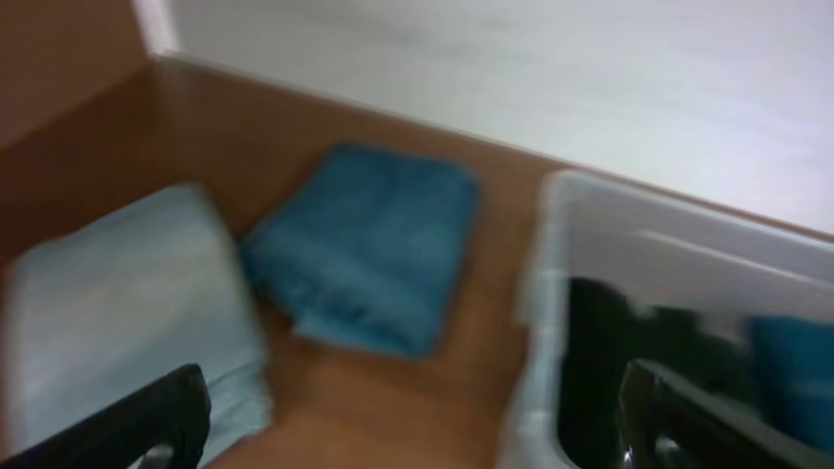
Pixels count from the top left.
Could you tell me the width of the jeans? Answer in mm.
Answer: 206 mm.
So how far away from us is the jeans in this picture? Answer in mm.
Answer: 405 mm.
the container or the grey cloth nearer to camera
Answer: The grey cloth.
